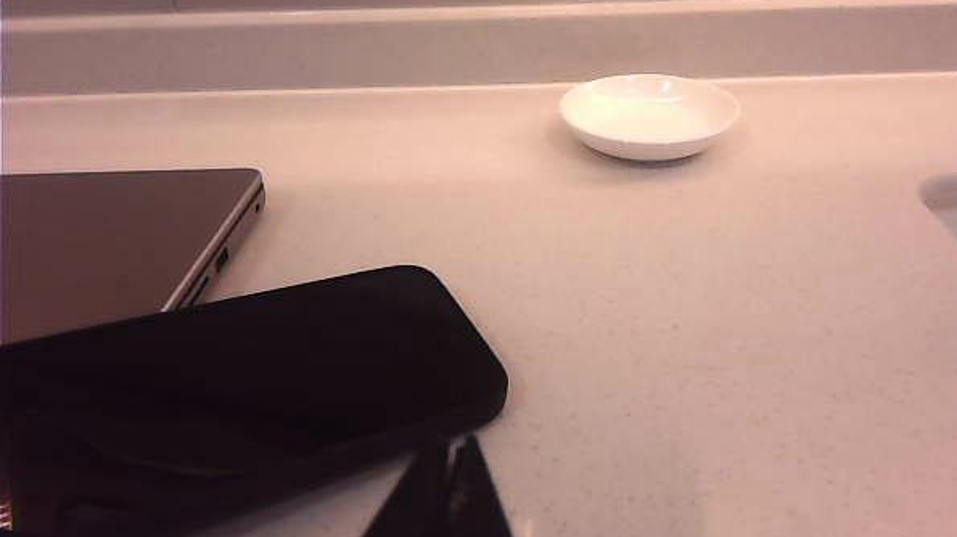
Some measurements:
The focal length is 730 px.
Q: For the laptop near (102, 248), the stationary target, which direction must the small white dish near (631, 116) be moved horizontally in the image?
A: left
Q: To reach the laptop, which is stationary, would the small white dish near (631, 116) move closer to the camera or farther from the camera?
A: closer
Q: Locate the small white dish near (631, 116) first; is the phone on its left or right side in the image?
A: left
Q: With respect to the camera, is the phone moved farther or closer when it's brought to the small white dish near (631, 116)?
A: farther
